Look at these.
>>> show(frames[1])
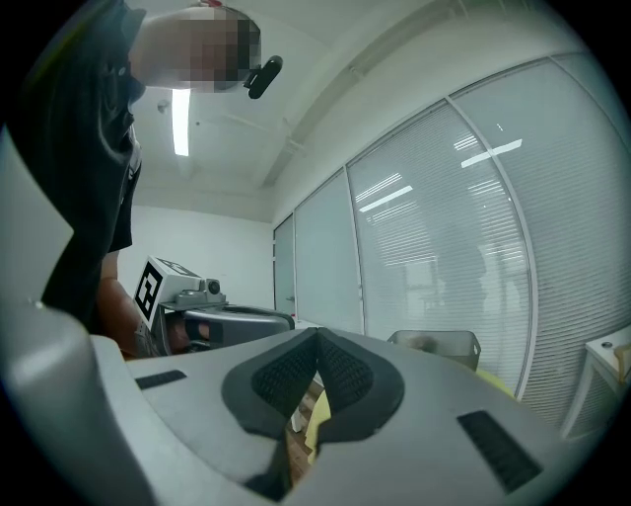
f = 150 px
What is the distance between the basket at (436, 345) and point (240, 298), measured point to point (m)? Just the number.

2.68

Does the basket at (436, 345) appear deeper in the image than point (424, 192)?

No

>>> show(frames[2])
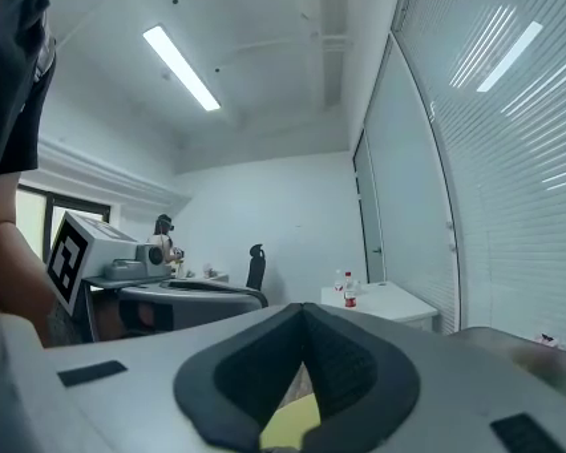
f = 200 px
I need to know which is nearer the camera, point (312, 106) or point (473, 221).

point (473, 221)

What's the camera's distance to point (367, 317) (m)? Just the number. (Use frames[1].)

1.11

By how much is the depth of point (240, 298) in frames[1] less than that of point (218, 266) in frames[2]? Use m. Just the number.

0.68

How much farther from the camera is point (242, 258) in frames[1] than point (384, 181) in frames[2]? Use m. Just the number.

1.03

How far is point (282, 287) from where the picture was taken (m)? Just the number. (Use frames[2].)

2.86

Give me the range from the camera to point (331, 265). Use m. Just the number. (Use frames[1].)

1.50

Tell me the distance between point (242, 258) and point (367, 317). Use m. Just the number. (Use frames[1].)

2.31

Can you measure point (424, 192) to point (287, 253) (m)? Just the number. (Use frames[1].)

1.99

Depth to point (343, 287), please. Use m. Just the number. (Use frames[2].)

1.13

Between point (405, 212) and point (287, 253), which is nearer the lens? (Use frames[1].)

point (405, 212)

